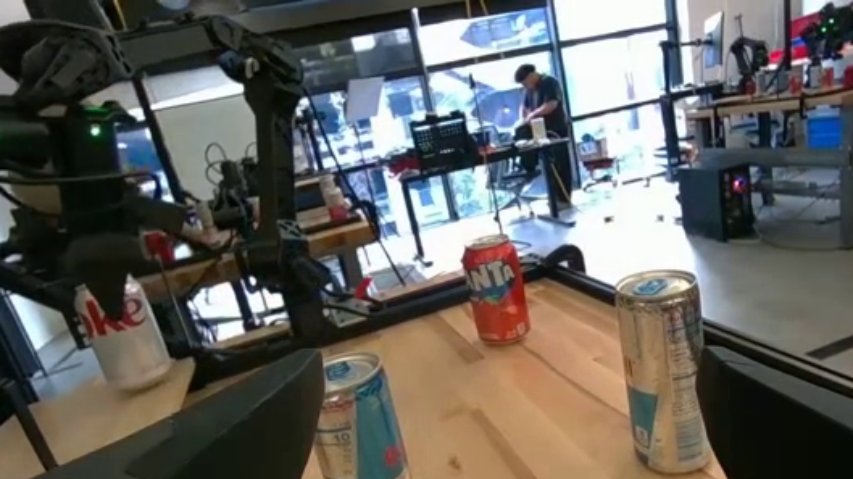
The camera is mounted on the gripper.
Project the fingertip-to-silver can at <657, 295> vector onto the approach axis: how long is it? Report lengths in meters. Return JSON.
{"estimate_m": 0.209}
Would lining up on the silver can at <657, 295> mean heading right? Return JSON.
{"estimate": true}
